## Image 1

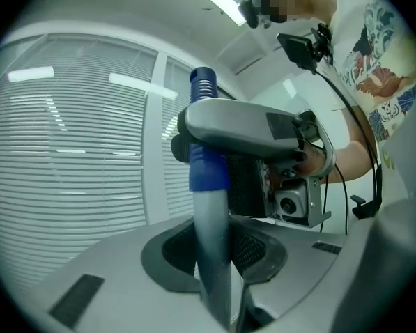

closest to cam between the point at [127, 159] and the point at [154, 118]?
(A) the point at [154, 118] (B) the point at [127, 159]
B
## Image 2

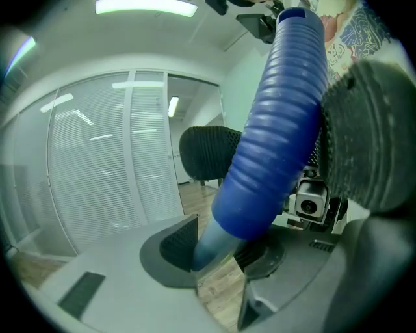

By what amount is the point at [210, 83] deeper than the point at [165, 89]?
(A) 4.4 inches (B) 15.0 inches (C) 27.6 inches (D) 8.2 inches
B
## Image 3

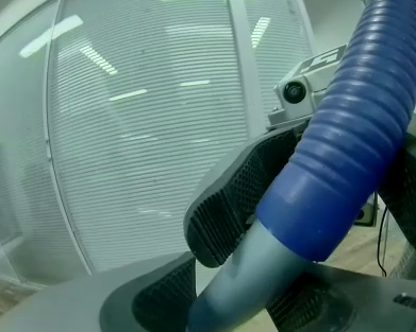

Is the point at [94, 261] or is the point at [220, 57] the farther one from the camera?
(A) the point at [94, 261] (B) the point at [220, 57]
A
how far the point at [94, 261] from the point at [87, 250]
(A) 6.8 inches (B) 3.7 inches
B
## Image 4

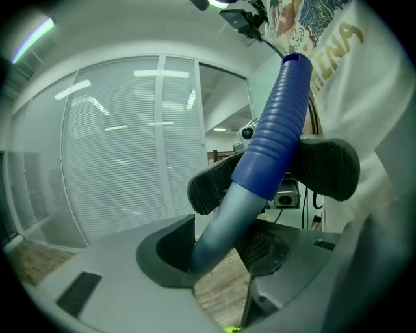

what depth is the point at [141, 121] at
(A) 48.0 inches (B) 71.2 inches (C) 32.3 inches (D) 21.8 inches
C
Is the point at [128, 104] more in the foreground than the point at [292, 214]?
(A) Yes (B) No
A
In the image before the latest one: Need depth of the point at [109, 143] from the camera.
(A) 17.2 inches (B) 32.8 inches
B
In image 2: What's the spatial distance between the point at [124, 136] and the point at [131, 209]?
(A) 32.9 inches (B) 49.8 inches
A
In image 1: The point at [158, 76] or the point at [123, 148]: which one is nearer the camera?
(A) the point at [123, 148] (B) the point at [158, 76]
A
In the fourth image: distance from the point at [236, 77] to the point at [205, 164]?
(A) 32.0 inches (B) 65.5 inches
B
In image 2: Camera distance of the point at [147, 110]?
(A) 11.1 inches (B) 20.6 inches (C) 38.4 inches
C
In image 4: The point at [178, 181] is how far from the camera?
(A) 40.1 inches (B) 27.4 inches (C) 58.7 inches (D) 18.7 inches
A
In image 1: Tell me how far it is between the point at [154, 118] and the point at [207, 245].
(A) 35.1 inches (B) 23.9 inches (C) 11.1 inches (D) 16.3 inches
B
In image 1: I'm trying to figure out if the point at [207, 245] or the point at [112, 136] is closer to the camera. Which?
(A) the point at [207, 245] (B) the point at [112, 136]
A
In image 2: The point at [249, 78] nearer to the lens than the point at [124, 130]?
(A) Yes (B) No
B
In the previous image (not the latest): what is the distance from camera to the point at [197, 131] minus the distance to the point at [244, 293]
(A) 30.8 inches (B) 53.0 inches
A
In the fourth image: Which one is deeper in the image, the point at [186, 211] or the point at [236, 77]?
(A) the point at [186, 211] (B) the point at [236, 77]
B
